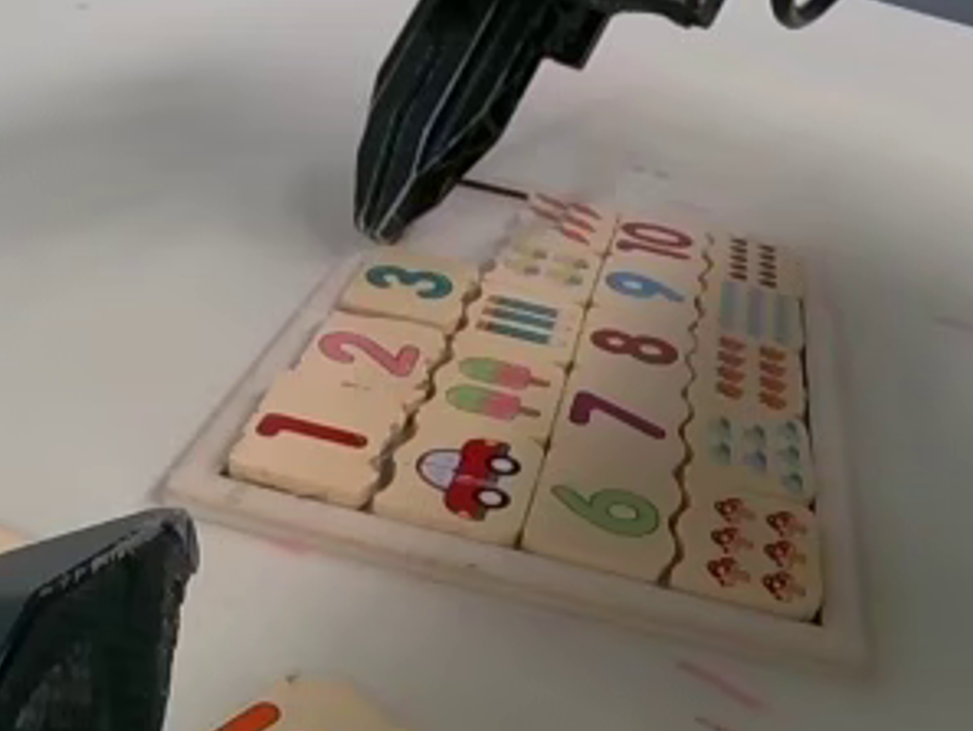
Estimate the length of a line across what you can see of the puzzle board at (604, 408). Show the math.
Actual span ≈ 12.6 cm
Edge pixels: (285, 326), (846, 471)
Span in the image = √((846 − 285)² + (471 − 326)²) = 579 px
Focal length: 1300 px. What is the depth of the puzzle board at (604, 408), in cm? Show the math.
Depth = focal length × actual span ÷ span in the image = 1300 × 12.6 ÷ 579 = 28.3 cm
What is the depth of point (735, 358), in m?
0.32
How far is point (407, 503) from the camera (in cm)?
23.4
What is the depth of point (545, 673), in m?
0.21
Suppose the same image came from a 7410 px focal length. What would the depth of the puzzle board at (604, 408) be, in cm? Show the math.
Depth = focal length × actual span ÷ span in the image = 7410 × 12.6 ÷ 579 = 161.3 cm
